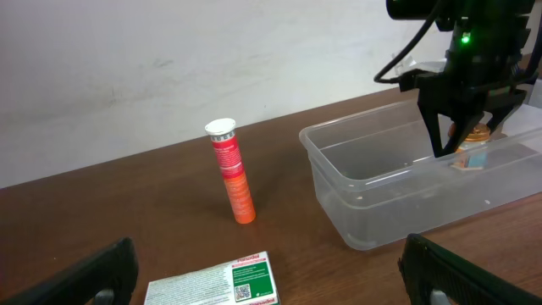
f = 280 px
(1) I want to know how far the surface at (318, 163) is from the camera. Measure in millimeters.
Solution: 288 mm
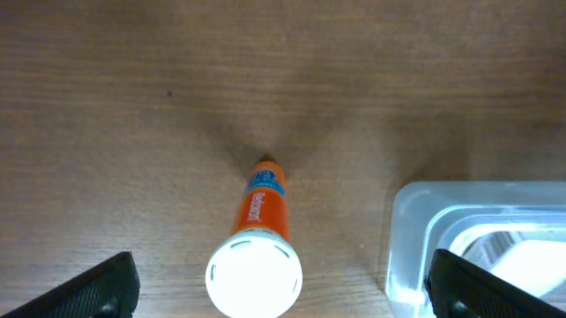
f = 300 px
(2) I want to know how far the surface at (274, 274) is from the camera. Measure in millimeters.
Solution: 107 mm
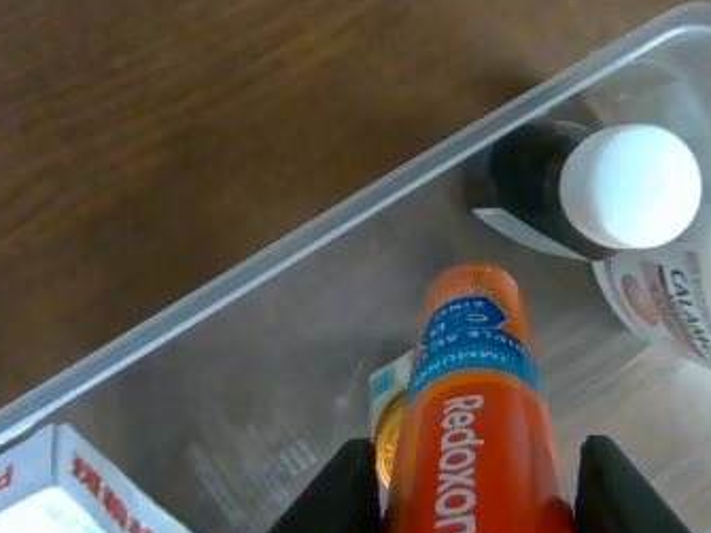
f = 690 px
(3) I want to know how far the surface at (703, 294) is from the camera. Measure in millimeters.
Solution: 181 mm
